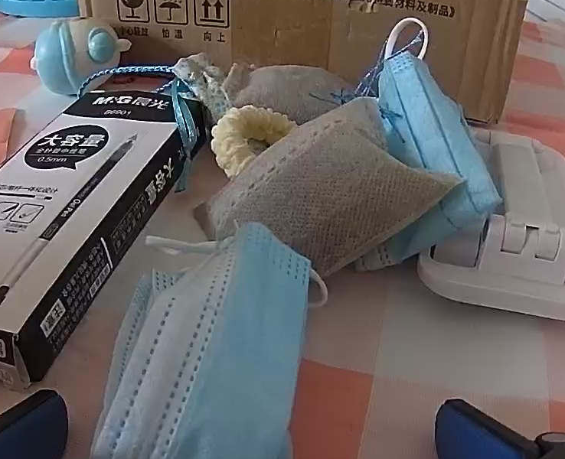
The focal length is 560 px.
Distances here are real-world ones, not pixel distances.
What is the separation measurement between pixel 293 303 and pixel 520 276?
86 millimetres

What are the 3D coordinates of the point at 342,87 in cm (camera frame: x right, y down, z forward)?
(3.0, -7.0, 27.4)

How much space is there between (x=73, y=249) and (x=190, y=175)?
3.29 inches

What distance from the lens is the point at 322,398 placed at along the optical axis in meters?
0.16

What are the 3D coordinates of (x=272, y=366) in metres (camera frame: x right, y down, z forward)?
(-0.002, 0.032, 0.133)

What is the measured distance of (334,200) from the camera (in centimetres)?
18.1

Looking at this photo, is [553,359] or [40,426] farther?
[553,359]

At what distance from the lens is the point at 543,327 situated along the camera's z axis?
0.18m

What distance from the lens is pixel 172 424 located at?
4.58 inches

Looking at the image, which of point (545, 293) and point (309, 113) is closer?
point (545, 293)

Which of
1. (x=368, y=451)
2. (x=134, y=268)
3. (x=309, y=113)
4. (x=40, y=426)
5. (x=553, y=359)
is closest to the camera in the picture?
(x=40, y=426)

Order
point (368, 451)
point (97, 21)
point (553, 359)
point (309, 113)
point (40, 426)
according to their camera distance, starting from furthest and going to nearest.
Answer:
point (97, 21) → point (309, 113) → point (553, 359) → point (368, 451) → point (40, 426)

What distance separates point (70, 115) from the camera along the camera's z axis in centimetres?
24.9

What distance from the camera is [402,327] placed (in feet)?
0.59

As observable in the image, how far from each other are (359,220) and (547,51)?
1.185ft

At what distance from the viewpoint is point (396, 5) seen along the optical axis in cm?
27.2

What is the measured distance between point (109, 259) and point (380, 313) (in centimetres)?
9.3

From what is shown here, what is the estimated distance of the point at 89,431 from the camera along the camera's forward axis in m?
0.14

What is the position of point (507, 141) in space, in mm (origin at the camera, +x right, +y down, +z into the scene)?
(102, -40, 242)

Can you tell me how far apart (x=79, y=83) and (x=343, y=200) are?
0.19 meters

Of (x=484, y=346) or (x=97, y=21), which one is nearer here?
(x=484, y=346)

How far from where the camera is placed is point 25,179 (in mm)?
204

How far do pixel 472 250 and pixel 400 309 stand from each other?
3.5cm
